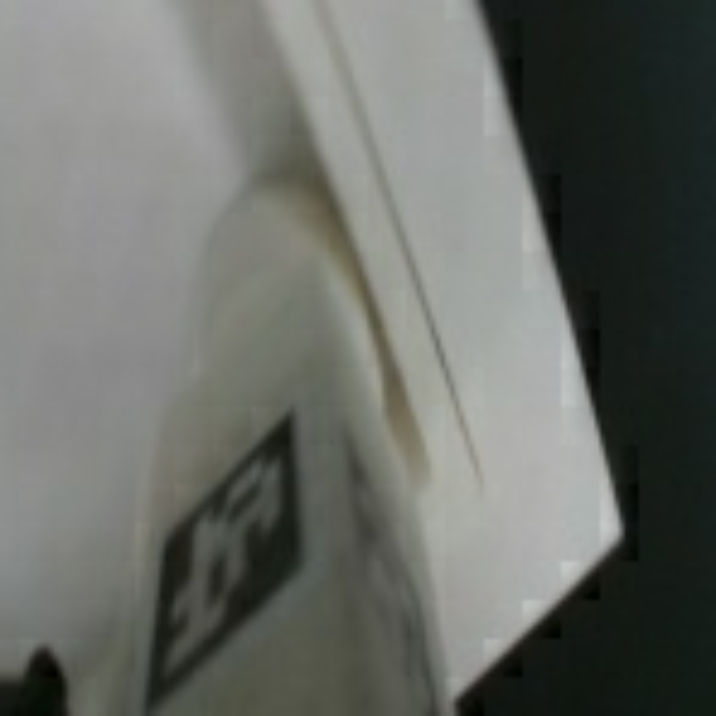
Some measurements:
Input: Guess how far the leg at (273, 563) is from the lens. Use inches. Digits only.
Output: 3.2
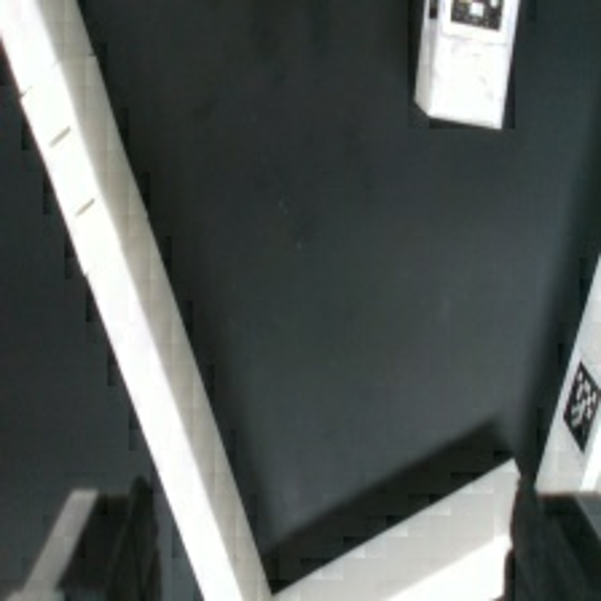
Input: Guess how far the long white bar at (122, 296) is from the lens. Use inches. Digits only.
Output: 7.9
